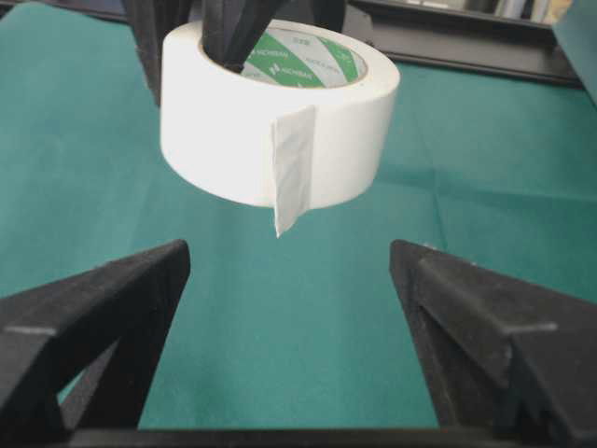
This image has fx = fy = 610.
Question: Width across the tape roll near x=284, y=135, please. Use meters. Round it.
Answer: 0.10 m.

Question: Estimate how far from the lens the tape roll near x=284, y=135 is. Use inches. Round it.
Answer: 9 in.

